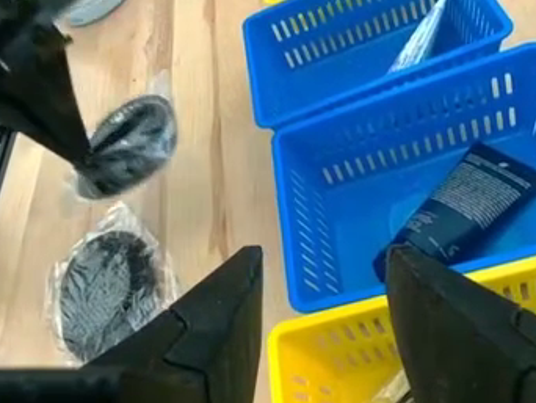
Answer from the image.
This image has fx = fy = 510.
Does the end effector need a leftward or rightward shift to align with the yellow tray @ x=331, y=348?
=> From what I can see, right.
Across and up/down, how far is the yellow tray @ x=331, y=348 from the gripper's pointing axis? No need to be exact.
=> Move the gripper 2 centimeters right and 10 centimeters down.
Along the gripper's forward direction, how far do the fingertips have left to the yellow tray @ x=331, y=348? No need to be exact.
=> Something like 9 centimeters.
